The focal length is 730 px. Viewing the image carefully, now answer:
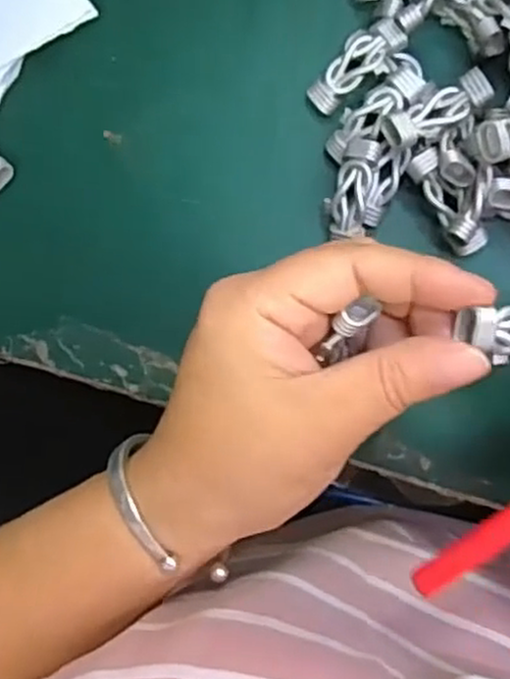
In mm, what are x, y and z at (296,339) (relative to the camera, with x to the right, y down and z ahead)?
(12, 0, 220)

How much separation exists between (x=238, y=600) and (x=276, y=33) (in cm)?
23.3

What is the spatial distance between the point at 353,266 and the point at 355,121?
0.113 m

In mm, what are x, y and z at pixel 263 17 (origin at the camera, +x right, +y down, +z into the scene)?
(4, -144, 319)

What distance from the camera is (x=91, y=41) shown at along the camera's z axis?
1.059ft

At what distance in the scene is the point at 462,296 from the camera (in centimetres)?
21.3

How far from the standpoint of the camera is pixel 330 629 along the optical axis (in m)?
0.240

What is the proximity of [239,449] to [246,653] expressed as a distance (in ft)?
0.192

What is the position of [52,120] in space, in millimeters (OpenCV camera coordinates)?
(-92, -100, 325)

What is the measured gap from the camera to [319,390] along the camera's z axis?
21.3 centimetres

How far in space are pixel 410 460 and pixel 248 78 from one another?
18.0cm

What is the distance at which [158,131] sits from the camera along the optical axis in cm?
32.2

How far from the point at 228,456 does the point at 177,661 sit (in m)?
0.058

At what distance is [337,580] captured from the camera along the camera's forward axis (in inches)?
11.20

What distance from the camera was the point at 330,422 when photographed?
0.214m

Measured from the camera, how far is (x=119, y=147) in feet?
1.057

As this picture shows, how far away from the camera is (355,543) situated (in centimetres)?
31.2
